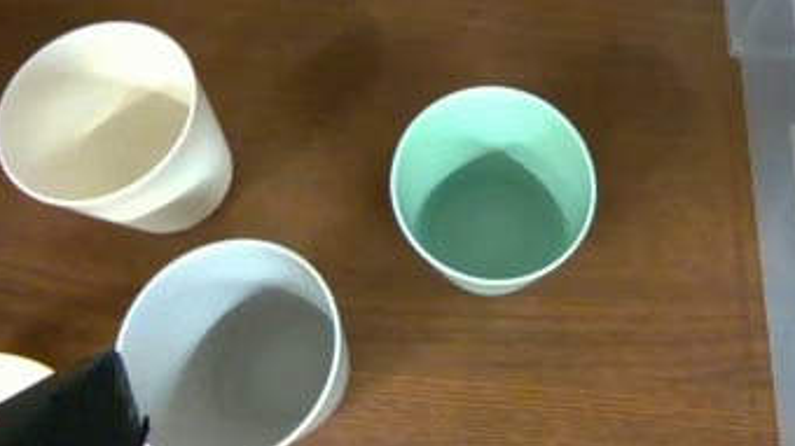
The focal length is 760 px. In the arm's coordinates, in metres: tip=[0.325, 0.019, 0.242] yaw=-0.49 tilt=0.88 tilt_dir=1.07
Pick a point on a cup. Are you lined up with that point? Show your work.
Cup: at (113, 150)
Spot straight below the gripper: (493, 443)
Gap right in the picture ~ -0.169 m
Gap up in the picture ~ 0.116 m
Picture right, in the arm's axes = (cos(yaw), sin(yaw)) = (cos(-0.49), sin(-0.49)) = (0.882, -0.471)
Picture up, in the arm's axes = (-sin(yaw), cos(yaw)) = (0.471, 0.882)
Move = gap right * picture right + gap up * picture up = -0.169 * (0.882, -0.471) + 0.116 * (0.471, 0.882) = (-0.094, 0.182) m
Target = tip + move = (0.325, 0.019) + (-0.094, 0.182) = (0.231, 0.201) m
Length of the move = sqrt((-0.094)**2 + 0.182**2) = 0.205 m
Lined up (within 0.02 m)? 0.205 >= 0.02, so no
